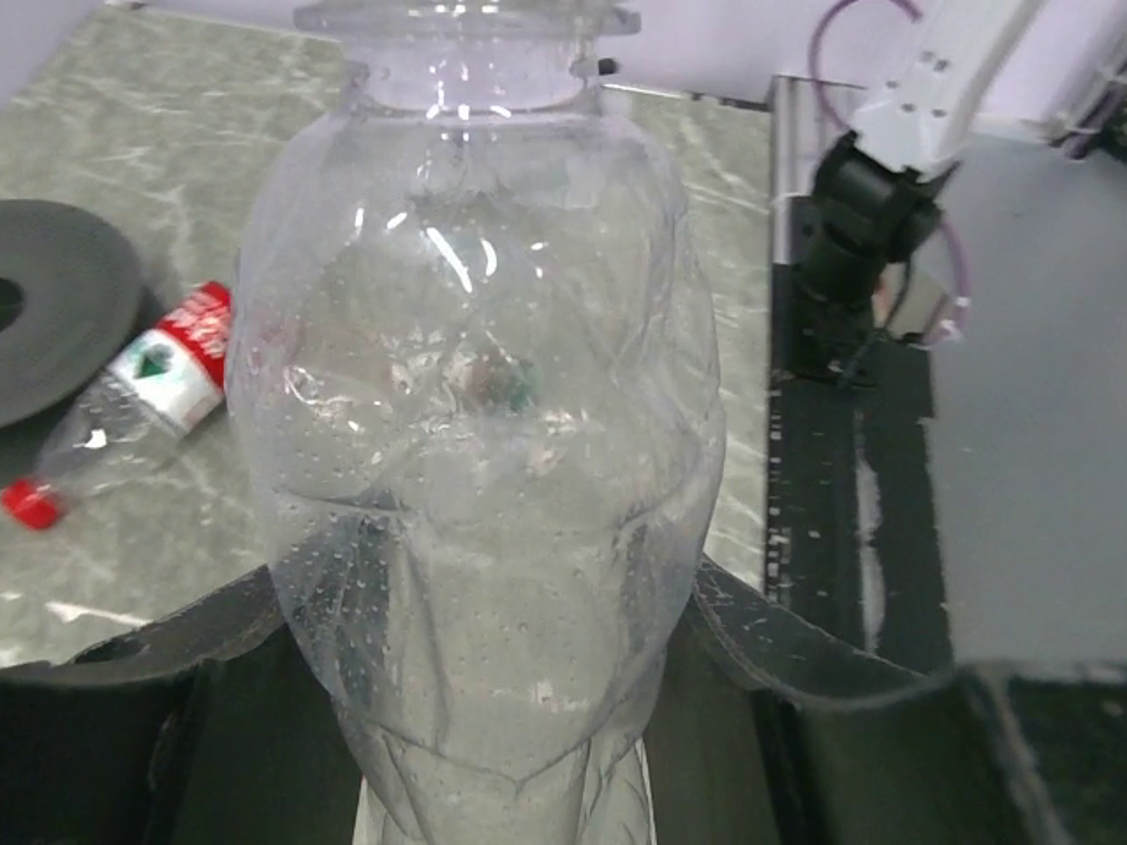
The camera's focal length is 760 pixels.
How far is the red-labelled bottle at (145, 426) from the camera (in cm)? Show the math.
Physical size ~ 6.7 cm
Endpoints: (95, 380), (175, 454)
Size in the image = sqrt((175 - 95)**2 + (454 - 380)**2) = 109 px
Depth = focal length * physical size / size in the image = 760 * 6.7 / 109 = 46.7 cm
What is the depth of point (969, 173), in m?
0.727
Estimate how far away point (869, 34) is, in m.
0.743
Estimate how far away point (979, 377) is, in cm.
59.4
